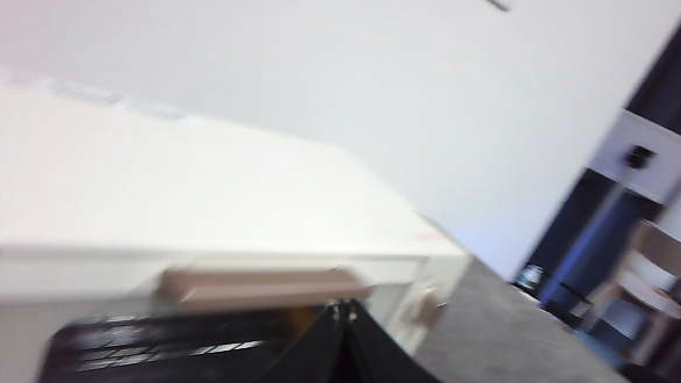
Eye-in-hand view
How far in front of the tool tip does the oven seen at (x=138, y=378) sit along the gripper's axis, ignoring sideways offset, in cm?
Around 23.9 cm to go.

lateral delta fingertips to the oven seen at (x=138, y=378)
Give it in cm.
Maybe 16.2 cm left.

